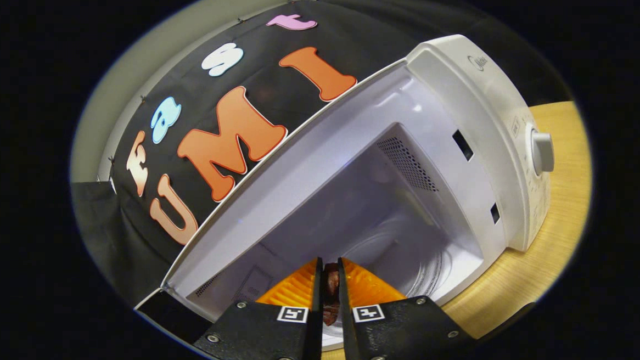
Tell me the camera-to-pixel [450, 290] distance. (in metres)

Approx. 0.106 meters

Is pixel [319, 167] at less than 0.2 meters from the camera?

Yep

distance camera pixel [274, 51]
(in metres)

Approx. 0.526 meters

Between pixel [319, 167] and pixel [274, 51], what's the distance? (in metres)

Approx. 0.760 meters

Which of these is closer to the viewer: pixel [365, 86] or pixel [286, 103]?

Pixel [365, 86]

